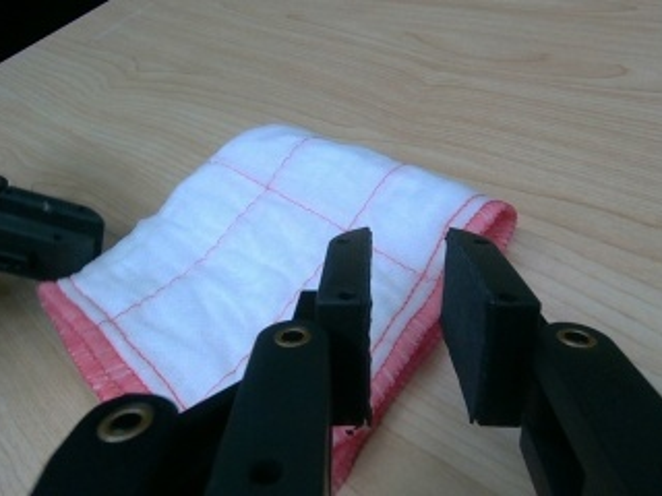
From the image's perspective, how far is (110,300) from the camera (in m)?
0.173

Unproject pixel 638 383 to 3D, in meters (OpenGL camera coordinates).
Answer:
(0.042, -0.019, -0.059)

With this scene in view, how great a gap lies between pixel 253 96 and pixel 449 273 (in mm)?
237

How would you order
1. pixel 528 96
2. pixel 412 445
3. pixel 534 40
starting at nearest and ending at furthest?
pixel 412 445, pixel 528 96, pixel 534 40

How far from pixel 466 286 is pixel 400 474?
0.254ft

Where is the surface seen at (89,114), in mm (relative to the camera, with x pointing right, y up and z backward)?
(-178, 99, -346)

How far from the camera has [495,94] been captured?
233mm

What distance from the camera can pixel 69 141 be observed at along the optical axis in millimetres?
326

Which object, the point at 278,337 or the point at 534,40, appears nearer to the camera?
the point at 278,337

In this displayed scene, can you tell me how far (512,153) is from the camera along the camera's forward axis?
0.203 meters

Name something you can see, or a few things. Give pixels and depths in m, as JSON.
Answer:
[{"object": "cloth", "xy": [236, 257], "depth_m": 0.181}]

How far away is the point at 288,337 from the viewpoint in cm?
7.4

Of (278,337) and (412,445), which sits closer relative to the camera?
(278,337)

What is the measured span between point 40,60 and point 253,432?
52.0cm

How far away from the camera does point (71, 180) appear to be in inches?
11.47

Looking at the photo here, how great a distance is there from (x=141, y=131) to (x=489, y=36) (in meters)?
0.233

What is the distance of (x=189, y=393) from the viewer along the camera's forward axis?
134 mm

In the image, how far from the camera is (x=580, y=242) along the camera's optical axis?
0.164 metres
